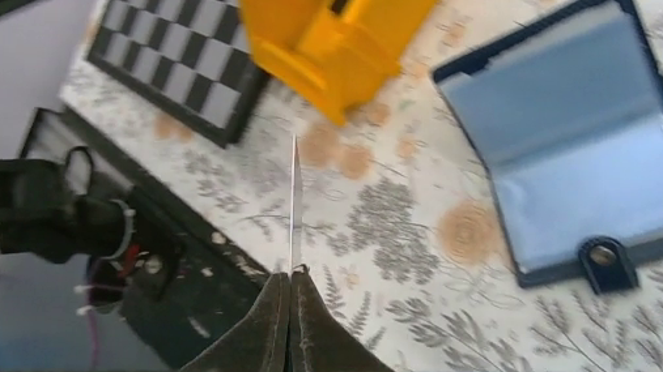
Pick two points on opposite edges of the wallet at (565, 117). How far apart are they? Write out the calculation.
Physical size ≈ 14.5 cm
Edges: (528, 26), (636, 285)
Size in pixels = √((636 - 528)² + (285 - 26)²) = 281 px
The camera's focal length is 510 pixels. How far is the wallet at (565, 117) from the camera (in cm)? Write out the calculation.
Depth = focal length · physical size / size in pixels = 510 · 14.5 / 281 = 26.3 cm
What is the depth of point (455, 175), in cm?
34.6
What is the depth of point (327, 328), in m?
0.099
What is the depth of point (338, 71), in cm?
34.5
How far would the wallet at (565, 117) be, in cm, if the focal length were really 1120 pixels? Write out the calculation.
Depth = focal length · physical size / size in pixels = 1120 · 14.5 / 281 = 57.8 cm
